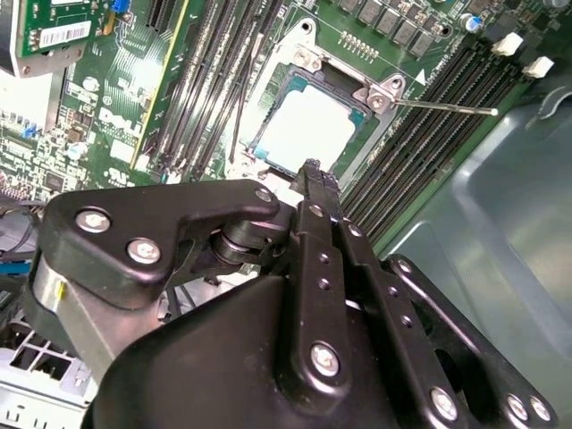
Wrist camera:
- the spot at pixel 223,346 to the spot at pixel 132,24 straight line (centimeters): 18.2
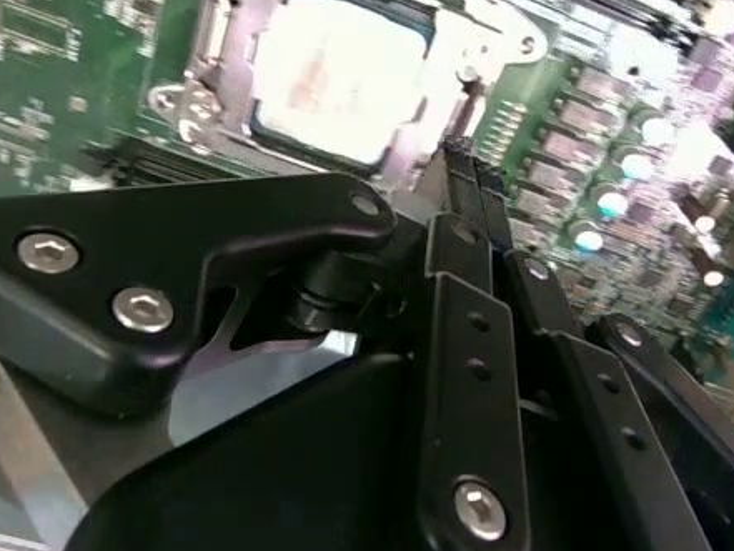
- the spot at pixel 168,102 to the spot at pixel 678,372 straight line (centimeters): 16.1
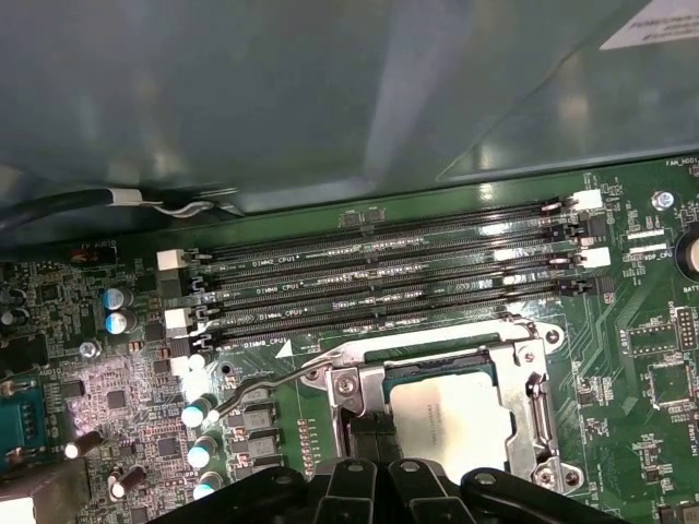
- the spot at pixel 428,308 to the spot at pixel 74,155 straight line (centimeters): 12.3
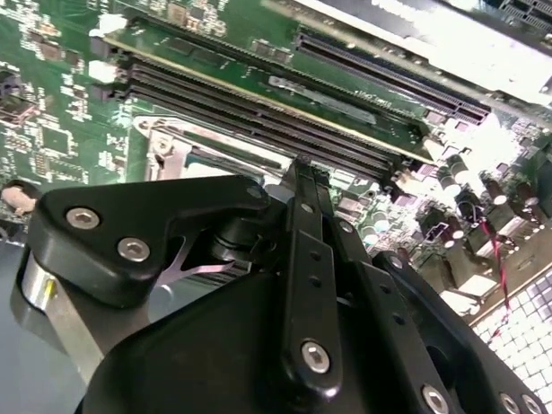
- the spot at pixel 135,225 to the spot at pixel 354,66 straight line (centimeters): 11.1
